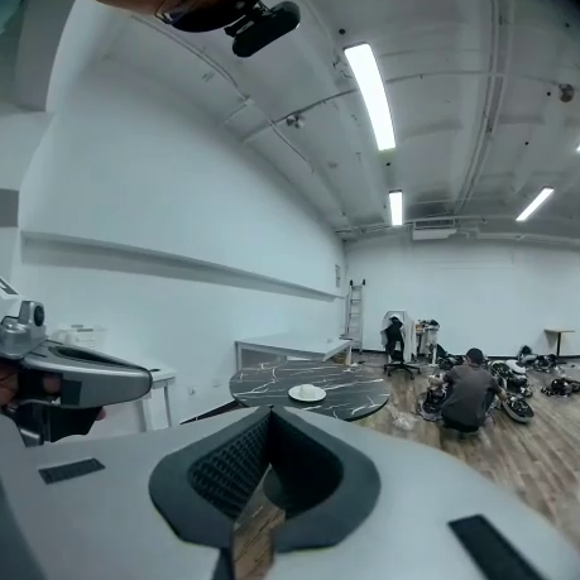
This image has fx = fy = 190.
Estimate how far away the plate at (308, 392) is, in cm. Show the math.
Actual size ≈ 15.5 cm
Opposite edges: (288, 393), (325, 393)
Size in pixels = 325 - 288 = 37 px
Distance from the camera = focal length * actual size / size in pixels = 190 * 15.5 / 37 = 79.6 cm
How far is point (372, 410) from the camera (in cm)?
59.9
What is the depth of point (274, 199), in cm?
231.0
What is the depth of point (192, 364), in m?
1.560
